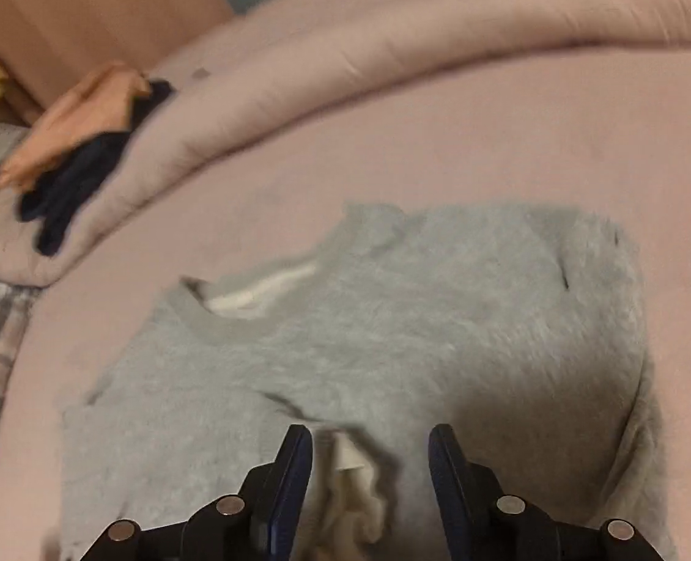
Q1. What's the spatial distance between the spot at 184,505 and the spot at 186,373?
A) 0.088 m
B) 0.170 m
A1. A

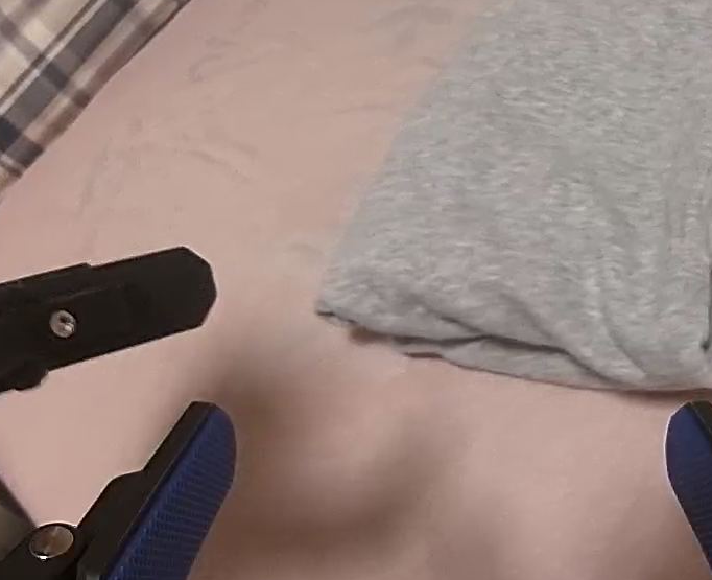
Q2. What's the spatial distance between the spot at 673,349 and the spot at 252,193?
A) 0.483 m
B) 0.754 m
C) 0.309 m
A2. C

